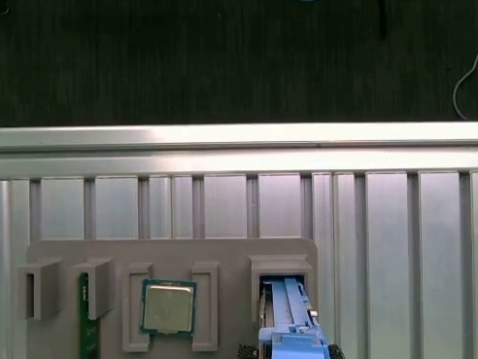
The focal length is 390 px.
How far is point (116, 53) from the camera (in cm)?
109.9
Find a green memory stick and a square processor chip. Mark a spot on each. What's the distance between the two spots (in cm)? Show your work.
Green memory stick: at (85, 349), depth: about 24.9 cm
Square processor chip: at (168, 305), depth: about 25.8 cm
Difference across the image: about 5.9 cm
Depth difference = 25.8 - 24.9 = 0.9 cm
Distance = sqrt(difference across the image^2 + depth difference^2) = sqrt(5.9^2 + 0.9^2) = 6.0 cm
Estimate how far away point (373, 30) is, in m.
1.116
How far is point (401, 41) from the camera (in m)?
1.118
